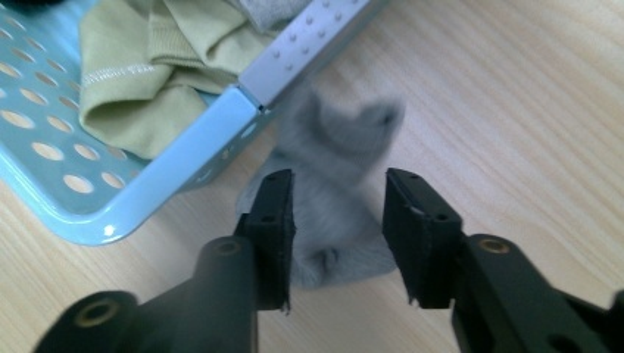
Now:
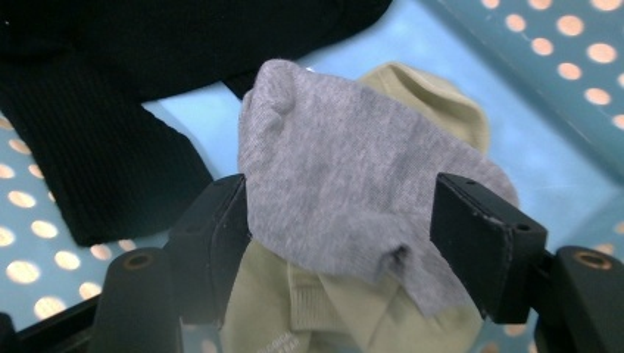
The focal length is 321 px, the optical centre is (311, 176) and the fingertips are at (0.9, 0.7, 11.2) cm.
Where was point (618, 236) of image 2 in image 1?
out of view
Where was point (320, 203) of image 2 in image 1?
out of view
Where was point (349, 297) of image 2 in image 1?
[196, 24]
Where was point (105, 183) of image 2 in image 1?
out of view
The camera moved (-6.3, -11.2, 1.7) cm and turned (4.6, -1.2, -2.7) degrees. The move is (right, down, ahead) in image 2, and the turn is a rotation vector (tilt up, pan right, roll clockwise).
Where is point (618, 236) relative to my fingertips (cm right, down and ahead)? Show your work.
Same point in image 1: out of view, so can't triangulate
Depth: about 12.7 cm
Right of the camera: about 12.3 cm
Down from the camera: about 2.4 cm
Offset = (right, down, depth) - fingertips = (12.3, 2.4, 12.7) - (0.9, 0.7, 11.2) = (11.4, 1.7, 1.5) cm
Would closing now pinch that exact spot? no
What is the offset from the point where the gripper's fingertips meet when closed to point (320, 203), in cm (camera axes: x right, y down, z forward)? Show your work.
Same point in image 1: out of view, so can't triangulate
Depth: about 13.8 cm
Right of the camera = (x - centre x) * depth / focal length = (320 - 311) * 13.8 / 321 = 0.4 cm
Down from the camera = (y - centre y) * depth / focal length = (203 - 176) * 13.8 / 321 = 1.2 cm
Offset = (right, down, depth) - fingertips = (0.4, 1.2, 13.8) - (0.9, 0.7, 11.2) = (-0.5, 0.5, 2.6) cm
Would closing now pinch that exact spot? no
